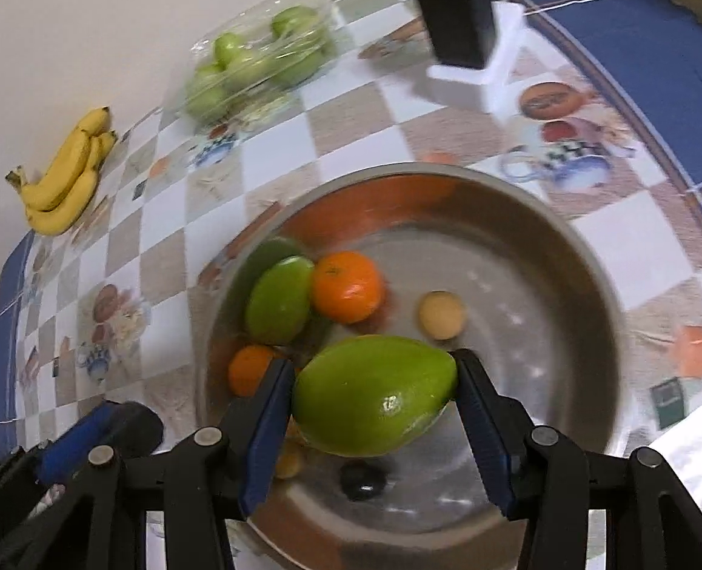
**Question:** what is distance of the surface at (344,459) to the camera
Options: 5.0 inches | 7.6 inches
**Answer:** 7.6 inches

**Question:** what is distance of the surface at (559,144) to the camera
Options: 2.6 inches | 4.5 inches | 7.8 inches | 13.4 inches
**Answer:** 7.8 inches

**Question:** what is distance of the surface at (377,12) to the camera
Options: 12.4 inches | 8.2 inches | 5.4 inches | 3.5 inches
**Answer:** 12.4 inches

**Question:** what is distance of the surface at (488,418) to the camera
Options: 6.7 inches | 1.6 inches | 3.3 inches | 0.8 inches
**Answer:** 3.3 inches

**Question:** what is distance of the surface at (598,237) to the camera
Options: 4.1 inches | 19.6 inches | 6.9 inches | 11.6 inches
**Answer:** 6.9 inches

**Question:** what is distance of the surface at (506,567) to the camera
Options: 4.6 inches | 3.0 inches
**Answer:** 4.6 inches

